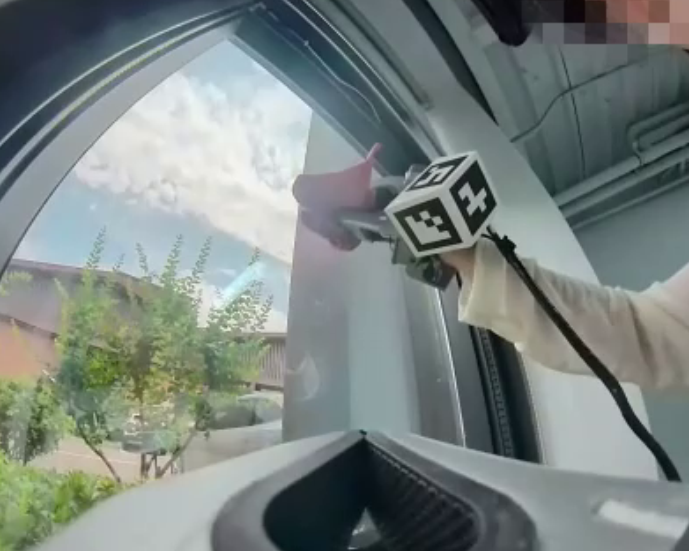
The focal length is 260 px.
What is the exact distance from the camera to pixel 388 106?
555mm

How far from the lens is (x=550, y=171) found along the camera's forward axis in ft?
5.774

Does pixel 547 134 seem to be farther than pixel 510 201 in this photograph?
Yes

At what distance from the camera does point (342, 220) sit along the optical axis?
329 millimetres

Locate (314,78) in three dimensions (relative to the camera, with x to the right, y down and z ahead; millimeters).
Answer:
(-65, -412, 493)

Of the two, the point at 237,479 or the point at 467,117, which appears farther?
the point at 467,117

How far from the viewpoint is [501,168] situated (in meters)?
0.724

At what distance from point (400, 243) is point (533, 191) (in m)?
0.604

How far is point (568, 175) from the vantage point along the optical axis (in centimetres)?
175.9

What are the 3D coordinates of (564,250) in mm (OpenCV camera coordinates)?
(514, -68, 514)

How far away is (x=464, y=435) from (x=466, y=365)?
0.144m

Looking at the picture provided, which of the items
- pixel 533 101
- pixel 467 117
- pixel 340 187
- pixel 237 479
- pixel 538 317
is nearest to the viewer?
pixel 237 479

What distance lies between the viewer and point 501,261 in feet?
0.773

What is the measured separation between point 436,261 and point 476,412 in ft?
1.141

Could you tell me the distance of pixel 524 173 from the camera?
661 mm

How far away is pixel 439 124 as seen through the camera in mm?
1008

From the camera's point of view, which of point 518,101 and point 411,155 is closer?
point 411,155

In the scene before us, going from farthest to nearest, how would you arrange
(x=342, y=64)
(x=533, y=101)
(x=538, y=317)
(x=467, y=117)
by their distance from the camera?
1. (x=533, y=101)
2. (x=467, y=117)
3. (x=342, y=64)
4. (x=538, y=317)

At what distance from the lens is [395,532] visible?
2.90 inches

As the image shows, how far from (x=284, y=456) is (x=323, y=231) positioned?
0.978 feet

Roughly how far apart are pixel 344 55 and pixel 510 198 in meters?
0.559

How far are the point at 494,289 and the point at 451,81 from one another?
130.0 centimetres

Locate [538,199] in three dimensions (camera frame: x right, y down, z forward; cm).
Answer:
(51.4, -21.3, 60.6)
